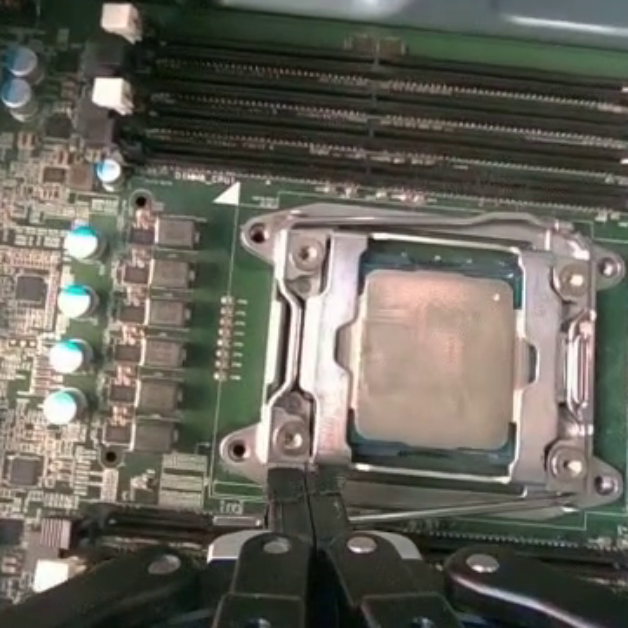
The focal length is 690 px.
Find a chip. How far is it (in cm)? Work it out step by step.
Position in the image: (435, 352)
Edges: (433, 272), (433, 449)
Apparent size = 449 - 272 = 177 px
Physical size ≈ 4.4 cm
Depth = focal length * physical size / apparent size = 690 * 4.4 / 177 = 17.2 cm
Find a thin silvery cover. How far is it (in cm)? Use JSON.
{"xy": [571, 367], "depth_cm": 17.5}
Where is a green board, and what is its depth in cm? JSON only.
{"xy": [4, 228], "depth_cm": 18.2}
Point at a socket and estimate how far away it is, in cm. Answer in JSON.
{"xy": [307, 399], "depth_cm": 17.4}
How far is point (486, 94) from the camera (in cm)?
19.0
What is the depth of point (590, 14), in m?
0.182
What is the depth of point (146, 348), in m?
0.172
